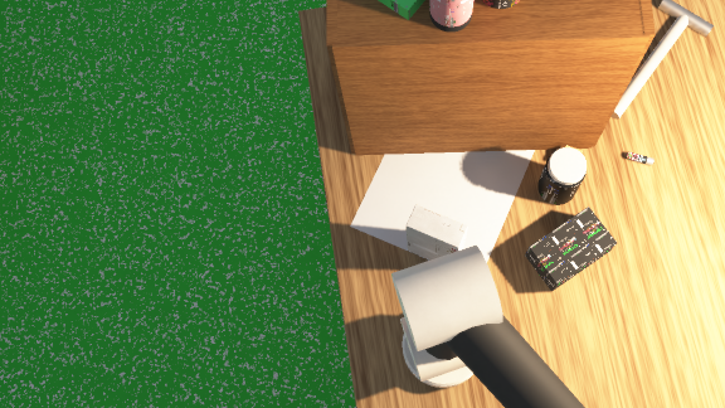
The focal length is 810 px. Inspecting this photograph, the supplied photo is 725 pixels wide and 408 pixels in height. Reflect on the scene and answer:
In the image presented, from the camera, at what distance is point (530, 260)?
1466 millimetres

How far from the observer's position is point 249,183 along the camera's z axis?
2409mm

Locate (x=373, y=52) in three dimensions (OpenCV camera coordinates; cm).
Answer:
(1.6, -21.9, 117.6)

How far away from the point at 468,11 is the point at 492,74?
0.487 ft

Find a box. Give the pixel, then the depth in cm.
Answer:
(570,248), 141.8 cm

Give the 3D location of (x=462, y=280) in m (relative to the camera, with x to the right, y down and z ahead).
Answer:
(0.127, 0.097, 1.027)

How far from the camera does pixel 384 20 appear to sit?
1.170 metres

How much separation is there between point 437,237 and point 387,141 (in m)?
0.250

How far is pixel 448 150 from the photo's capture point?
5.071ft

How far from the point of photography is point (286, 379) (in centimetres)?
222.8

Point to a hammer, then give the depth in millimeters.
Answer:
(662, 48), 1563 millimeters

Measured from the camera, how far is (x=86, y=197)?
7.980 feet

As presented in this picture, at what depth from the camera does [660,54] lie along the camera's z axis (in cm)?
156.0

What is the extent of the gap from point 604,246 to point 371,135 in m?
0.459

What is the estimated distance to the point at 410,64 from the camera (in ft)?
3.981

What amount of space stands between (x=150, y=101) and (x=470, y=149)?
130.7 cm
